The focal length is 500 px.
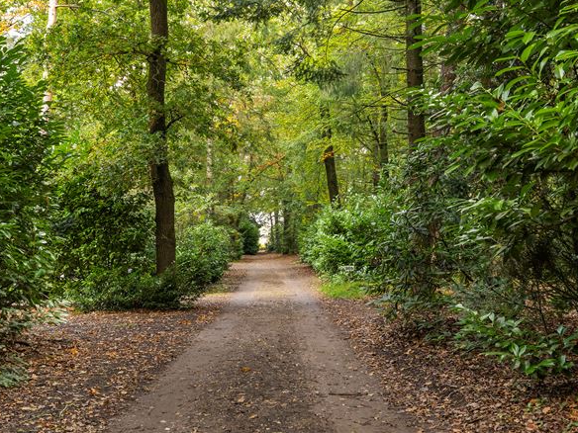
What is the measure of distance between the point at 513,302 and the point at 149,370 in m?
4.36

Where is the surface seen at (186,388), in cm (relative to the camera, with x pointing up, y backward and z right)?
(-197, -569, -118)

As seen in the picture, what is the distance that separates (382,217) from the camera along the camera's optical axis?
8.29 m

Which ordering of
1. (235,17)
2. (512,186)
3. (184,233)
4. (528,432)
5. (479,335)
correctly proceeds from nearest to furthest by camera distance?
(512,186) < (528,432) < (479,335) < (235,17) < (184,233)

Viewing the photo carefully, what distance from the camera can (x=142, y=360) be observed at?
22.3ft

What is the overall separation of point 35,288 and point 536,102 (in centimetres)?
554

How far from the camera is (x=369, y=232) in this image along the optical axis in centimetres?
842

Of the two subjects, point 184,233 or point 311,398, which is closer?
point 311,398

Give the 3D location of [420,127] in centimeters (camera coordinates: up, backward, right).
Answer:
(172, -974, 251)

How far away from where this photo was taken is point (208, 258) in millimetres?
16158

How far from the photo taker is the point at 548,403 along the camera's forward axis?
4.45 metres

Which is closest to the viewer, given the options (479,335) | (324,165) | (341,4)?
(479,335)

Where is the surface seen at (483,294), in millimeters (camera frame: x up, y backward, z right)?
(-813, -5351, 2031)

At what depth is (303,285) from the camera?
18121mm

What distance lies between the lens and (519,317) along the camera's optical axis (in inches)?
198

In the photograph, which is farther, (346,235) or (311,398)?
(346,235)

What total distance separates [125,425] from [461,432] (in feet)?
9.79

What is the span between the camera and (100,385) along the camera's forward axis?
5.54 meters

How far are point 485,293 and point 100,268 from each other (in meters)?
9.25

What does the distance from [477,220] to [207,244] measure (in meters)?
14.7

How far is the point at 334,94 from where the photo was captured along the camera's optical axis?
14.7 metres

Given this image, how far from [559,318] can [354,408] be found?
220 centimetres
